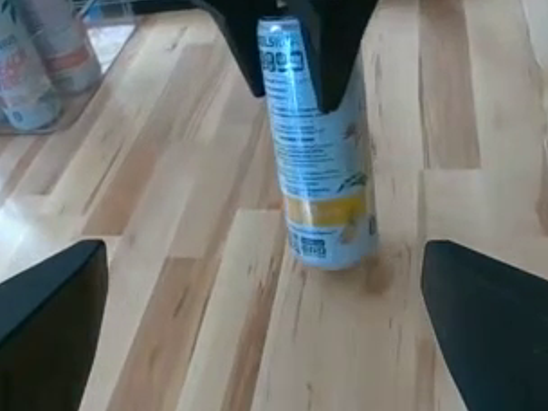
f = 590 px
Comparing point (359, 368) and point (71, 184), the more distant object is point (71, 184).
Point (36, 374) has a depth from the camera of 7.4 centimetres.
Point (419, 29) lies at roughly 58.8 centimetres from the camera.
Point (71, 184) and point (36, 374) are 46.8 centimetres apart.
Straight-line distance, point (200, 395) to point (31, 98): 36.3 centimetres.
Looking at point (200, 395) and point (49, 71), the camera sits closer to point (200, 395).
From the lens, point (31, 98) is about 56.1 centimetres away.
